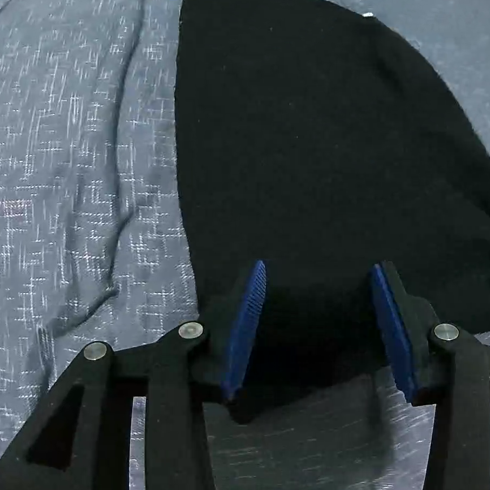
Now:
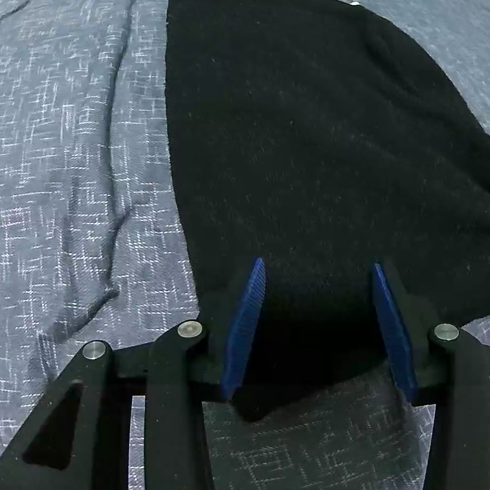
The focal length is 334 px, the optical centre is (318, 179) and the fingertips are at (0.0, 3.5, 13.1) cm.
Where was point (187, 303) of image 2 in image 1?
[184, 306]
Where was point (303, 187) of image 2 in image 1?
[306, 197]
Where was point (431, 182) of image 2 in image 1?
[431, 197]
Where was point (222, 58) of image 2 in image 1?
[233, 62]
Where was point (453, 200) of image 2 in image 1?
[451, 216]
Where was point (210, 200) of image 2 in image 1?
[213, 206]
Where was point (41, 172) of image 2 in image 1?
[46, 166]
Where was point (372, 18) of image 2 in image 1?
[383, 31]
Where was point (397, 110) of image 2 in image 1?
[403, 127]
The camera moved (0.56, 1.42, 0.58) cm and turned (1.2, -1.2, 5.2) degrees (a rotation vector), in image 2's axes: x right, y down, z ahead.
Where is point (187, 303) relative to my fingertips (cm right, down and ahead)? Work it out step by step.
In image 1: (184, 306)
Lens distortion: too large to triangulate
Estimated depth: about 14.9 cm
Right of the camera: about -6.5 cm
Down from the camera: about 6.2 cm
Offset = (right, down, depth) - fingertips = (-6.5, 6.2, 14.9) - (0.0, 3.5, 13.1) = (-6.5, 2.7, 1.8) cm
If I closed now, would that point be between the fingertips? no
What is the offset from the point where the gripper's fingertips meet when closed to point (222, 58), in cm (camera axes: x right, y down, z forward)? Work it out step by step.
In image 1: (233, 62)
Lens distortion: too large to triangulate
Estimated depth: about 21.0 cm
Right of the camera: about -6.5 cm
Down from the camera: about -8.3 cm
Offset = (right, down, depth) - fingertips = (-6.5, -8.3, 21.0) - (0.0, 3.5, 13.1) = (-6.5, -11.8, 7.9) cm
If I closed now, would that point be between the fingertips? no
